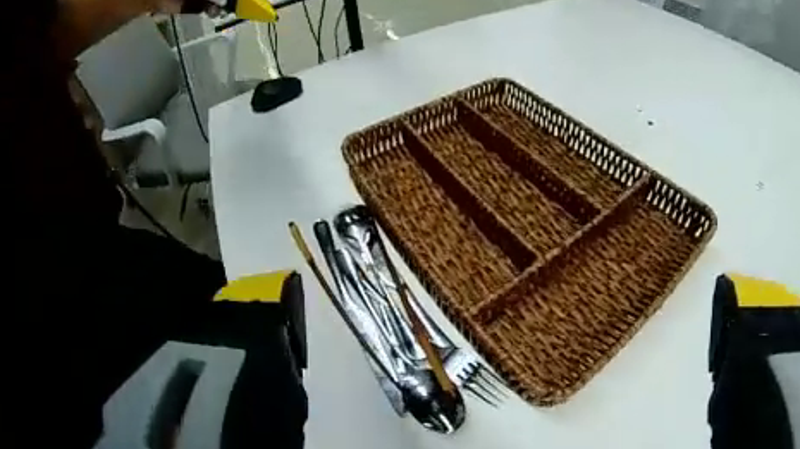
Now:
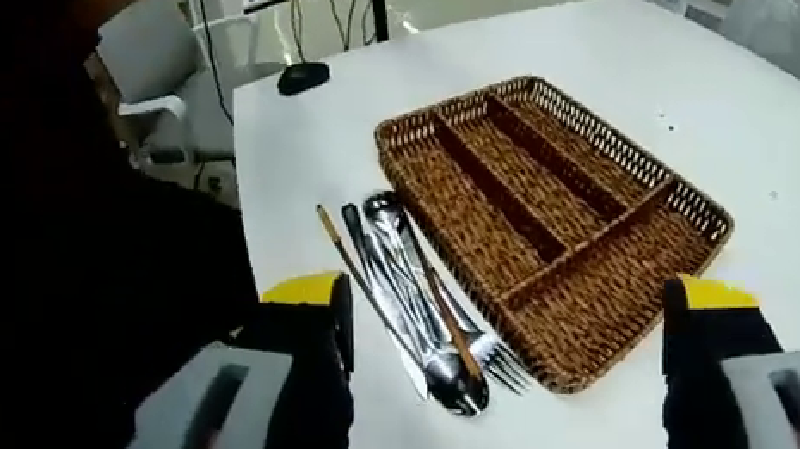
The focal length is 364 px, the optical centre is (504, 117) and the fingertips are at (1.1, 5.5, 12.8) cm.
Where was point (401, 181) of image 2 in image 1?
[368, 194]
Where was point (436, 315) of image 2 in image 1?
[407, 331]
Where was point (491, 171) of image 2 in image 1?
[458, 179]
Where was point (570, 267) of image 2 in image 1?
[544, 275]
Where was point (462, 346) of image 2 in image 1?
[436, 362]
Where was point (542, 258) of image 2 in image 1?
[516, 267]
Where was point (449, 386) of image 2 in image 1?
[424, 403]
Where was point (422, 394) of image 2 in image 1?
[399, 410]
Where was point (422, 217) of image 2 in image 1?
[391, 230]
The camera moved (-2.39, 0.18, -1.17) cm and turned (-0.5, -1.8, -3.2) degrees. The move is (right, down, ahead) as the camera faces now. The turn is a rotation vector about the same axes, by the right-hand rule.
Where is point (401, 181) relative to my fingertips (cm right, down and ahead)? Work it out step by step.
Match in image 1: (368, 194)
Lens distortion: too large to triangulate
Depth by eye ~ 36.1 cm
Right of the camera ~ -10.6 cm
Down from the camera ~ 6.6 cm
Offset = (right, down, depth) - fingertips = (-10.6, 6.6, 36.1) - (1.1, 5.5, 12.8) = (-11.7, 1.1, 23.3) cm
Between the fingers? no
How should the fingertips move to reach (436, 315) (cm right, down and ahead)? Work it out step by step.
Match in image 1: (407, 331)
Lens distortion: too large to triangulate
Depth by eye ~ 28.3 cm
Right of the camera ~ -6.1 cm
Down from the camera ~ 17.5 cm
Offset = (right, down, depth) - fingertips = (-6.1, 17.5, 28.3) - (1.1, 5.5, 12.8) = (-7.2, 12.0, 15.5) cm
Between the fingers? no
